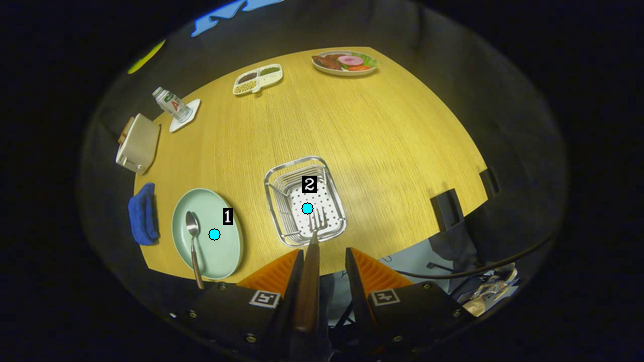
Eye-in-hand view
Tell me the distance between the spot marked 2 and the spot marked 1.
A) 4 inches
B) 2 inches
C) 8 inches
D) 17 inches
C) 8 inches
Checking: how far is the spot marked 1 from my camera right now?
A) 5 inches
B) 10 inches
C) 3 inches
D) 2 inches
B) 10 inches
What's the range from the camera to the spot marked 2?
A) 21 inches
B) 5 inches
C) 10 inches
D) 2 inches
C) 10 inches
